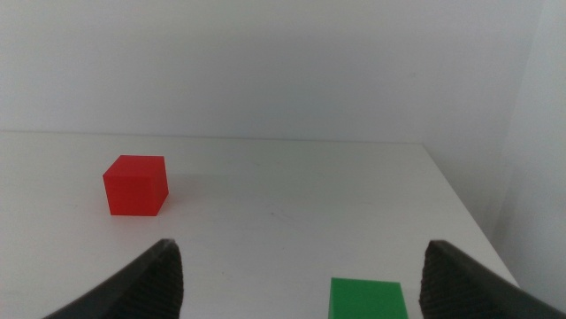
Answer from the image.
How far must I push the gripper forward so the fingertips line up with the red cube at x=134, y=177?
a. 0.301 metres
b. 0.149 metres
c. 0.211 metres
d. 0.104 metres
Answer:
a
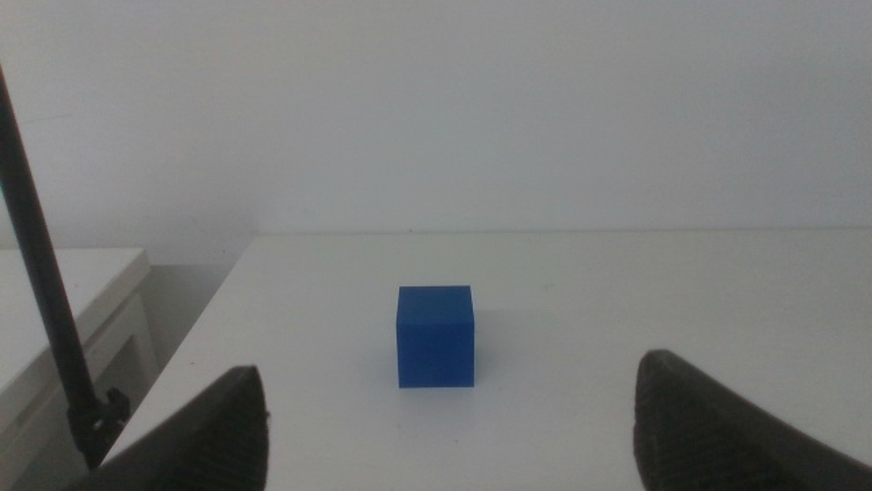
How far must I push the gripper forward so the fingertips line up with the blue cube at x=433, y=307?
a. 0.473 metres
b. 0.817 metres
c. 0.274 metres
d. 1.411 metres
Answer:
c
